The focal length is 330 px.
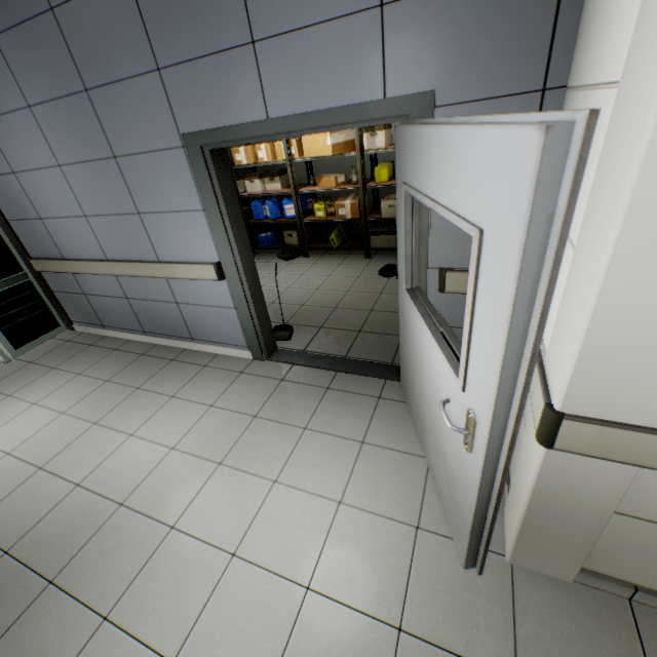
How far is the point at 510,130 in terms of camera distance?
806 millimetres

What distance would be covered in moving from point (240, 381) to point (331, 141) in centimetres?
373

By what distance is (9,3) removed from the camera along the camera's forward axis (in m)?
2.51

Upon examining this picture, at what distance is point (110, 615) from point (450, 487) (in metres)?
1.99

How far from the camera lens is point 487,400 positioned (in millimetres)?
1158

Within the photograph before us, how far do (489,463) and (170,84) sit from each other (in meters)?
3.09

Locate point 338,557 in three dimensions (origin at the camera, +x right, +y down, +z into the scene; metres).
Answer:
(0.06, 1.32, 1.90)

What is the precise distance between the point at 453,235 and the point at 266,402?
6.94 feet

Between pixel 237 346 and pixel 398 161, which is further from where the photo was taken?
pixel 237 346

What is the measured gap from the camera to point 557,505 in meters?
1.41

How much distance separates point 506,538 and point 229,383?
2609mm

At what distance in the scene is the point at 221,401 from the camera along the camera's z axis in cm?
315

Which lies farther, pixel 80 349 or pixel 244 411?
pixel 80 349

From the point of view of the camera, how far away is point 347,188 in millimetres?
5293

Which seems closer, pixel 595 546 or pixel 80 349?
pixel 595 546

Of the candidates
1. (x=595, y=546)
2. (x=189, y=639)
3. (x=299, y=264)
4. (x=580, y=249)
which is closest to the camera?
(x=580, y=249)

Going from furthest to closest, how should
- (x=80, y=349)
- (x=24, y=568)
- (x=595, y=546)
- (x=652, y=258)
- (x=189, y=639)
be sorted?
(x=80, y=349) → (x=24, y=568) → (x=189, y=639) → (x=595, y=546) → (x=652, y=258)

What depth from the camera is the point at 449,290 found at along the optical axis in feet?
7.73

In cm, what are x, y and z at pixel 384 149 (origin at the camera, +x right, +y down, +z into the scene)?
(82, -261, 479)

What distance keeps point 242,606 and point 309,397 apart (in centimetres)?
156

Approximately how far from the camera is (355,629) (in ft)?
5.31

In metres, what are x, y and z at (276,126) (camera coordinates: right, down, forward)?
(-0.35, -1.37, 2.23)

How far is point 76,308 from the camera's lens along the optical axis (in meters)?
4.59
